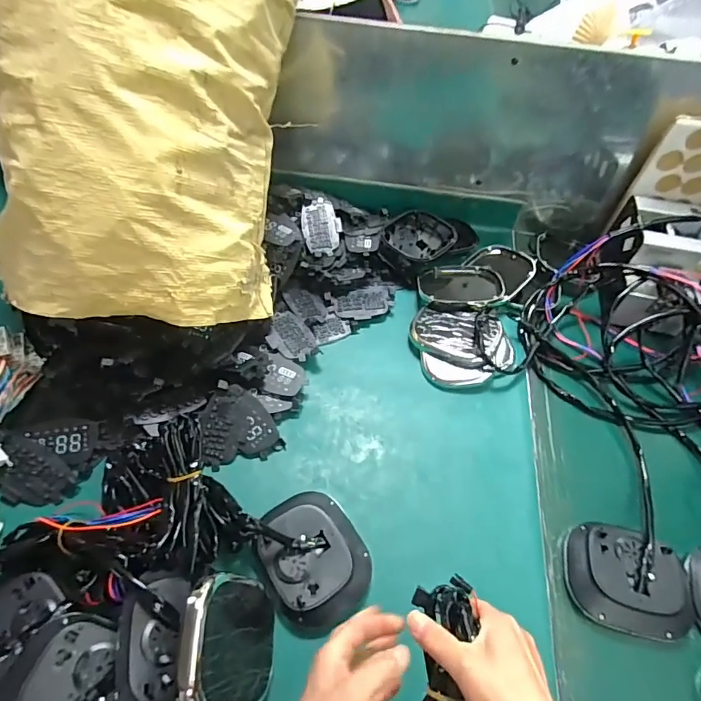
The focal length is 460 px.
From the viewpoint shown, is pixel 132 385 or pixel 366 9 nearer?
pixel 132 385

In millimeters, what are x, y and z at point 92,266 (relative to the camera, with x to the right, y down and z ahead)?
(-302, -98, 542)

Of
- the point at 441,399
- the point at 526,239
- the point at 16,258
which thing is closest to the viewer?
the point at 16,258

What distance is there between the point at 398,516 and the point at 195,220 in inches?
17.55

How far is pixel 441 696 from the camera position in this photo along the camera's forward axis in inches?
13.45

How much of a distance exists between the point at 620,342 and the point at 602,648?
1.512ft

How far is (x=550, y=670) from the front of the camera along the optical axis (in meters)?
0.51

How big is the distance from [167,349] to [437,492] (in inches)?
15.97

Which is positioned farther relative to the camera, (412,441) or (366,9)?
(366,9)

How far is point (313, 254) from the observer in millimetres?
810

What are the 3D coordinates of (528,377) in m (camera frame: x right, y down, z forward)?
(0.285, 0.043, 0.743)

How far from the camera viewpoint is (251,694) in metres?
0.44

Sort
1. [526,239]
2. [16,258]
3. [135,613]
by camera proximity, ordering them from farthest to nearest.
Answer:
[526,239] → [16,258] → [135,613]

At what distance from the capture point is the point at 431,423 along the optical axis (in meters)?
0.67

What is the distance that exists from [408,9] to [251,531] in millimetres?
2143

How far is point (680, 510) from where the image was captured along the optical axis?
656mm

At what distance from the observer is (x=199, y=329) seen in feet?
2.04

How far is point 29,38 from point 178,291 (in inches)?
11.88

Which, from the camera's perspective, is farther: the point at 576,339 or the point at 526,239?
the point at 526,239

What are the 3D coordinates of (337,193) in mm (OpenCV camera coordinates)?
(-26, -321, 949)

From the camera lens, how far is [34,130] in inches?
19.85

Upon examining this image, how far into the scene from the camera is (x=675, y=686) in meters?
0.51

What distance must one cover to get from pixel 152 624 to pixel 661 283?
0.85 metres
